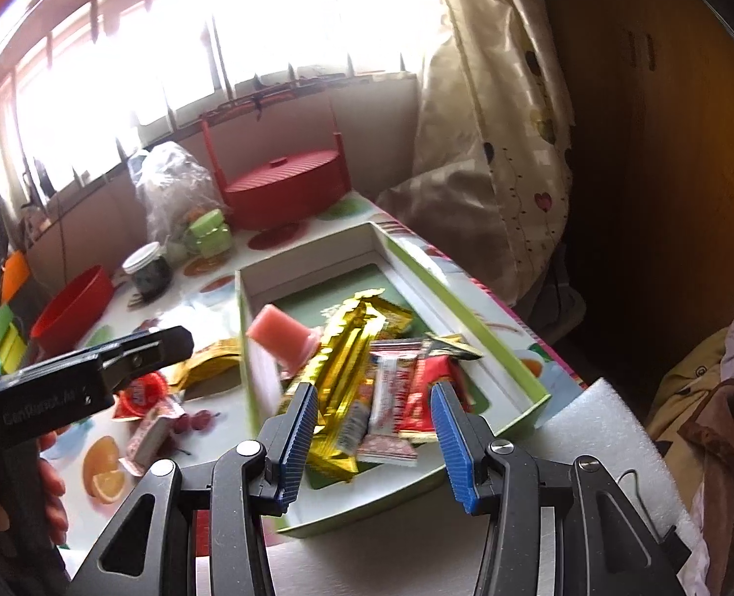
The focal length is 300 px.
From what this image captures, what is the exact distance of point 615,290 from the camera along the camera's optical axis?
62.6 centimetres

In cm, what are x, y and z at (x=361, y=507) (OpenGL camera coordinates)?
(-0.3, -9.0, -10.7)

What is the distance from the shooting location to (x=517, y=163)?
49.7 cm

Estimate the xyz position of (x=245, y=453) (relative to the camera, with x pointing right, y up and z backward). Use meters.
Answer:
(-0.035, -0.043, -0.072)

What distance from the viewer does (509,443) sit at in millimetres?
75

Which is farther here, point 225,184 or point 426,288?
point 225,184

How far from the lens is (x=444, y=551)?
102 millimetres

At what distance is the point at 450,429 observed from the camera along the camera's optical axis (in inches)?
3.43

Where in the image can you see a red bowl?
[74, 311]

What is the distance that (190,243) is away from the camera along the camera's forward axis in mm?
436

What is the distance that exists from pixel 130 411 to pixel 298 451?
0.702 feet

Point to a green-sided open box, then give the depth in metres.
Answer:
(491, 336), 0.165 metres

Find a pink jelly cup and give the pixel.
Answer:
(282, 338)

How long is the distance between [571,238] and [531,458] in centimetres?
79.8

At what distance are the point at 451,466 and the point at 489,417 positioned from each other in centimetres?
9.0

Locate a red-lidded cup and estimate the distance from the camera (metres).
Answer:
(145,395), 0.190 metres

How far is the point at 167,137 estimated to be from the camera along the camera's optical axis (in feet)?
1.582

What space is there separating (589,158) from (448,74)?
0.392 metres

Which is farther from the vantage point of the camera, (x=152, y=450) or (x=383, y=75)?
(x=383, y=75)

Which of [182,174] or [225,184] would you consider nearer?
[182,174]

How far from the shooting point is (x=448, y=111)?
58.9 centimetres
